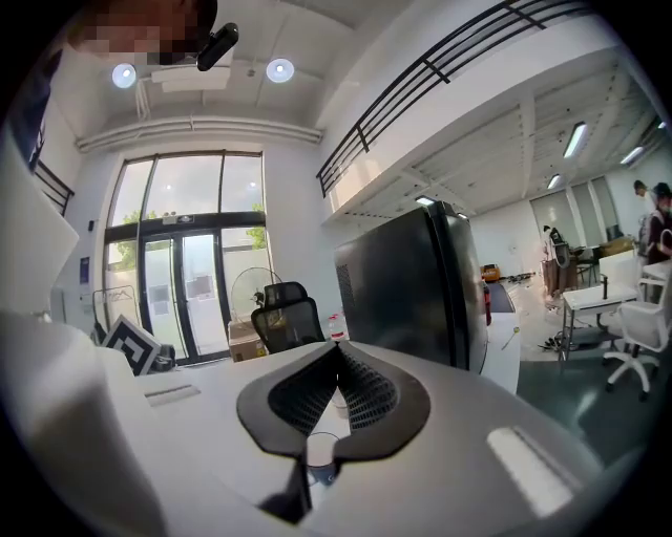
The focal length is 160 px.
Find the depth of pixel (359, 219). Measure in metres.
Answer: 3.995 metres, roughly.
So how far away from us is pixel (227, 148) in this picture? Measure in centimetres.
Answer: Approximately 272.2 centimetres.
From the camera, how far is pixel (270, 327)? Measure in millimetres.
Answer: That's 934 millimetres.
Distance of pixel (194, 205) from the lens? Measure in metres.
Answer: I'd estimate 2.347 metres.
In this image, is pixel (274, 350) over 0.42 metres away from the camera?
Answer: Yes.
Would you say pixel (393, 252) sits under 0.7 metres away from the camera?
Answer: Yes.
